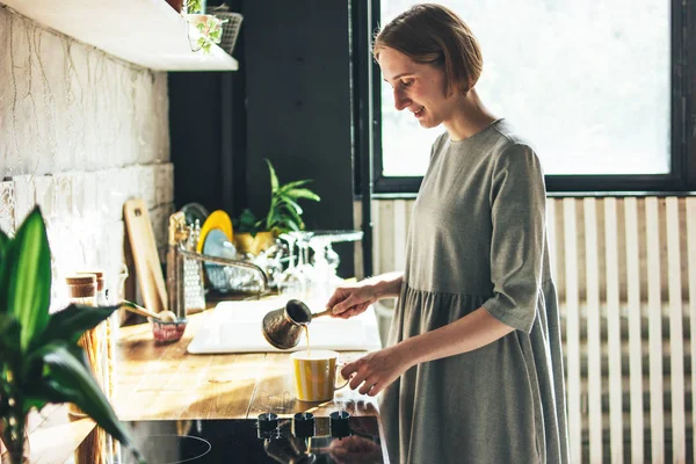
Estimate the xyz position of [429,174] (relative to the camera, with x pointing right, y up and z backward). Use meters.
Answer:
(0.17, 0.12, -1.68)

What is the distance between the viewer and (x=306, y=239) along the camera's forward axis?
245 cm

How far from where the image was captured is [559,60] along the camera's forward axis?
3.06 meters

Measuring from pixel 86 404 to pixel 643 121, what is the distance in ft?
9.40

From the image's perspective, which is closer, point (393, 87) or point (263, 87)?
point (393, 87)

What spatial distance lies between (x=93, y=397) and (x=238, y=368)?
1058mm

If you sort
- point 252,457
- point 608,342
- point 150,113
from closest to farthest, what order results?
point 252,457, point 150,113, point 608,342

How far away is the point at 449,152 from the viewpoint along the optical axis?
63.6 inches

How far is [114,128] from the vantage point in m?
2.10

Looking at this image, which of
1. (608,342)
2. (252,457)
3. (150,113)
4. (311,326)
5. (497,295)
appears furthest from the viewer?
(608,342)

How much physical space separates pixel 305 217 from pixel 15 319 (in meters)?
2.11

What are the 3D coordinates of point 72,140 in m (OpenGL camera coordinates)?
(-0.59, 0.20, -1.74)

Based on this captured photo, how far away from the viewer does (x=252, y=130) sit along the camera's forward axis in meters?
2.75

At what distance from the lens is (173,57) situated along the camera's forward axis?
221cm

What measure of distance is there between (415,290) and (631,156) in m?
1.80

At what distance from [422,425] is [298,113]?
147 centimetres

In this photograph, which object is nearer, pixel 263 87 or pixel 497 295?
pixel 497 295

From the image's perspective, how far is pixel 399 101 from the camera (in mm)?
1546

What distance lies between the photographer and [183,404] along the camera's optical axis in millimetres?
1411

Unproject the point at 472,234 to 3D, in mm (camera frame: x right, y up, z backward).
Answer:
(229, -5, -1487)

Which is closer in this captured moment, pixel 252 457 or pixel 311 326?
pixel 252 457

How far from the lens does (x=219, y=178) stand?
2.83 meters

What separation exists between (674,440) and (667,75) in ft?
4.47
